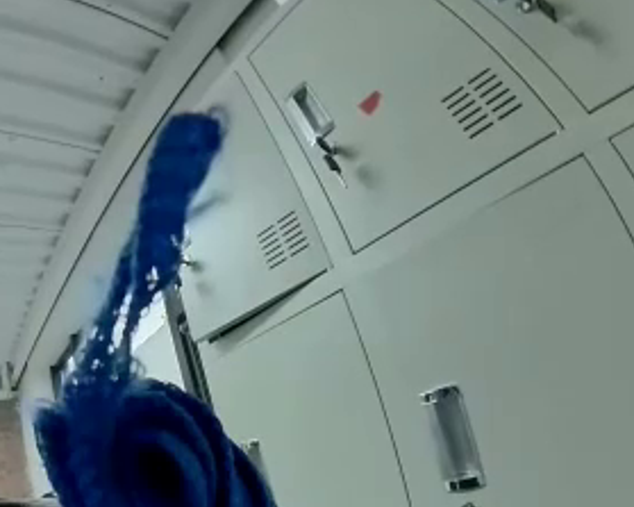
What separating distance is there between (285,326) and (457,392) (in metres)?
0.233

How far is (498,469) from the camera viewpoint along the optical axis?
11.57 inches

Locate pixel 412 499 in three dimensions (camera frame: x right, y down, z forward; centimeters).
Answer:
(12.3, 25.6, 32.6)

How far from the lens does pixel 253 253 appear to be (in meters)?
0.506

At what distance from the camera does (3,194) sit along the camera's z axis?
1.483 m

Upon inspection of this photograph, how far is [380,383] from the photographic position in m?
0.381

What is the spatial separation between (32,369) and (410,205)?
426.2cm

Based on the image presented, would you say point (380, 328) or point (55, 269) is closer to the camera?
point (380, 328)

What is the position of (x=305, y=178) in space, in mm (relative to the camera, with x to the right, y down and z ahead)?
(-14, -102, 493)

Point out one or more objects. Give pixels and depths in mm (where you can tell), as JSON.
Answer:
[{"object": "lockers", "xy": [507, 344], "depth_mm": 323}, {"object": "cloth", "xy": [155, 480]}]

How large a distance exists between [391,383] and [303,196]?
0.870 ft

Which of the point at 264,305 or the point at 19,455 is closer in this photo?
the point at 264,305

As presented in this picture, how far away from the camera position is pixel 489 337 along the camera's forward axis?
0.334 m

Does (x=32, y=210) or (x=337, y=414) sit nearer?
(x=337, y=414)

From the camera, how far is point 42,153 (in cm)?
147.4

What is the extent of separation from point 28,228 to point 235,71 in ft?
6.650

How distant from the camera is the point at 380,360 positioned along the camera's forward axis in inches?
15.24

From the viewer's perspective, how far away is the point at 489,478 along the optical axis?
0.295 m
